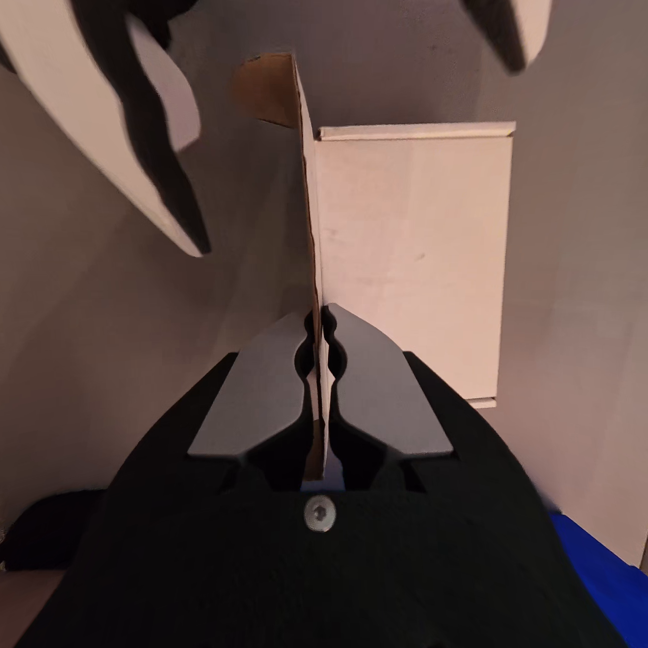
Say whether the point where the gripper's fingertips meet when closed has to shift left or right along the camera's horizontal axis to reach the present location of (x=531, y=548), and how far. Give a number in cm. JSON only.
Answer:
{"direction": "right", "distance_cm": 3.9}

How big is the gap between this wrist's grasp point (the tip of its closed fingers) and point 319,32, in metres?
0.179

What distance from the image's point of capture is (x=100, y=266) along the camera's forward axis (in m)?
0.187

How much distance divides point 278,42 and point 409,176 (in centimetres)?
12.9

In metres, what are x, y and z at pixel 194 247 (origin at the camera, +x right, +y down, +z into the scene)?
(-0.044, -0.026, 0.092)

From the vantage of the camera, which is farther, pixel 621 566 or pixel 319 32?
pixel 621 566

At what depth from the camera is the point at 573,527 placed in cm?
23.8

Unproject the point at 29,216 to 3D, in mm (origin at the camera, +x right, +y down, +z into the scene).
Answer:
(-193, -70, 178)

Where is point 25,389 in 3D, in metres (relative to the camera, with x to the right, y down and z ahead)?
(-0.218, 0.048, 0.199)

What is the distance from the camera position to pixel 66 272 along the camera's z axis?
0.186 metres

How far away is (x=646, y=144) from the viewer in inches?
7.77

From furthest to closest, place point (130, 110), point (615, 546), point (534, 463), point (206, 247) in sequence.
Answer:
point (615, 546), point (534, 463), point (206, 247), point (130, 110)

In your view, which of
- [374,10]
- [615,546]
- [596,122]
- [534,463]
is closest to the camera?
[374,10]

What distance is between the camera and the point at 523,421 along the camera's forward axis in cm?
23.4

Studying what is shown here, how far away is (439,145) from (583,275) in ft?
0.565

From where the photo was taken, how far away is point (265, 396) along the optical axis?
0.079 meters

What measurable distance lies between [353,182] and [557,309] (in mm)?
198

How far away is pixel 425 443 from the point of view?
0.218ft

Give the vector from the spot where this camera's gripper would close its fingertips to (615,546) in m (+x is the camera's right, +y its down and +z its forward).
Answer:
(0.288, 0.225, 0.122)

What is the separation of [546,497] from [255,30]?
1.412 feet

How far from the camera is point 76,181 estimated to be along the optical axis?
177 millimetres

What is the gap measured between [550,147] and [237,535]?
11.06 inches

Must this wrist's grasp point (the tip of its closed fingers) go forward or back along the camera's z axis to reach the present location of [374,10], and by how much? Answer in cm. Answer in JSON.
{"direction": "forward", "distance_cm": 2.6}

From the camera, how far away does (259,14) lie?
167 millimetres

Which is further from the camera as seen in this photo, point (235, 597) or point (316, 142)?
point (316, 142)

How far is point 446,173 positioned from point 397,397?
0.121 meters
